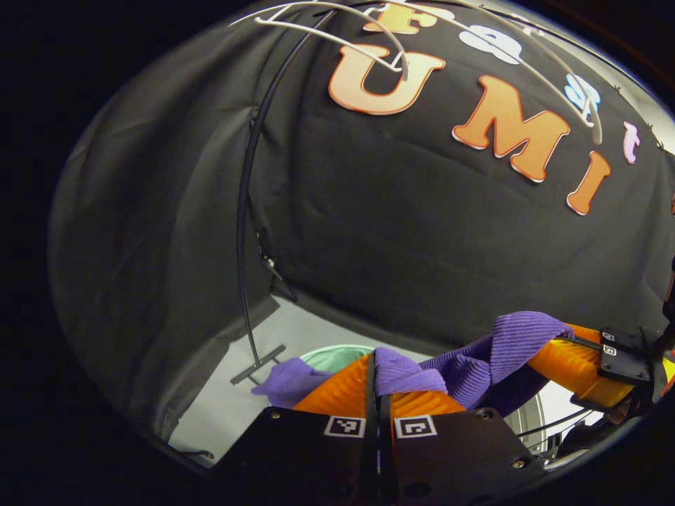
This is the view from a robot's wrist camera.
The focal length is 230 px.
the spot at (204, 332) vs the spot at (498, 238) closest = The spot at (498, 238).
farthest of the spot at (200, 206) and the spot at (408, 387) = The spot at (200, 206).
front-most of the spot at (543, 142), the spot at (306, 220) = The spot at (543, 142).
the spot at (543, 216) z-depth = 50 centimetres.
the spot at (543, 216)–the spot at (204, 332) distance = 136 centimetres.
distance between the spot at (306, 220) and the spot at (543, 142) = 90 centimetres.
